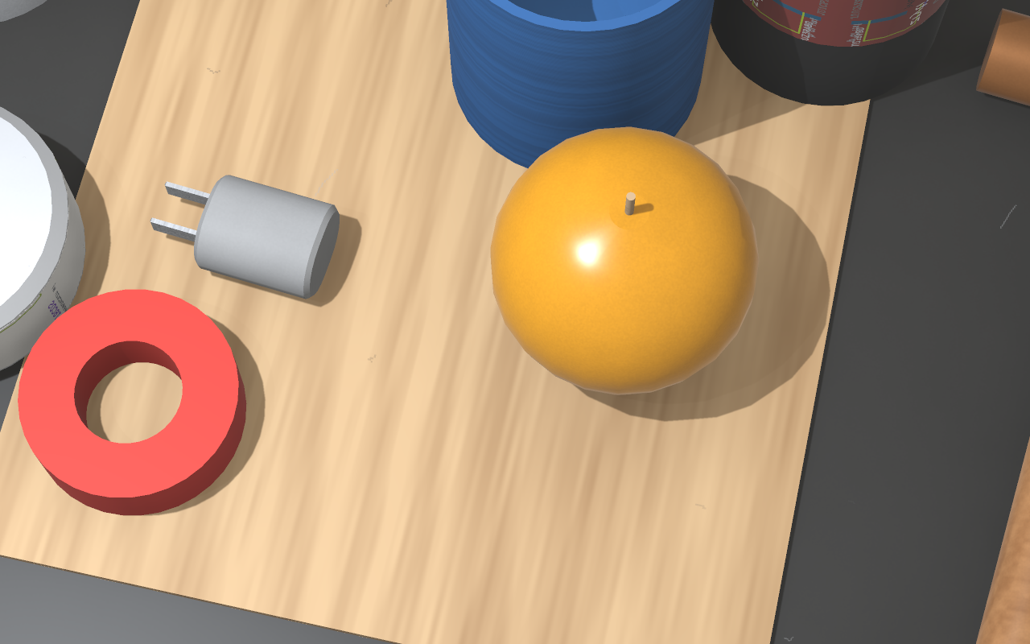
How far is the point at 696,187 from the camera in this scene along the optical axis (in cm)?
60.5

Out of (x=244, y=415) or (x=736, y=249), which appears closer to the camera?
(x=736, y=249)

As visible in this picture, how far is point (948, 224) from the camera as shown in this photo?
26.65 inches

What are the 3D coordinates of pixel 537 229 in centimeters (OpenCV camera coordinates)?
(0.6, -2.6, 60.4)

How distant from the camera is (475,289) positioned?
66.7cm

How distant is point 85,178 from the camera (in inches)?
26.82

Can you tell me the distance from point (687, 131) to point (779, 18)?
0.055 meters

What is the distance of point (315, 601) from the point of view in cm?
63.2

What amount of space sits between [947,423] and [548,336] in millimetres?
133

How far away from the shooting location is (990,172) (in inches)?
26.90

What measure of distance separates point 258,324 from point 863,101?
20.5 centimetres

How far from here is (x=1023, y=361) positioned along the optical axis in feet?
2.167

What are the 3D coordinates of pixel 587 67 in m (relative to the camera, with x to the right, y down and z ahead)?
(0.021, -0.072, 0.610)

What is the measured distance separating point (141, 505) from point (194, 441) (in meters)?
0.025

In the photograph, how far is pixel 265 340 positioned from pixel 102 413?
2.13 inches

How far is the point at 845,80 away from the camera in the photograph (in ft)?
2.206

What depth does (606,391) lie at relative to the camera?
626 mm

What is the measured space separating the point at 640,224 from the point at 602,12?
0.408 feet

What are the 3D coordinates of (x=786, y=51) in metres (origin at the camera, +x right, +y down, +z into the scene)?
(0.084, -0.083, 0.663)
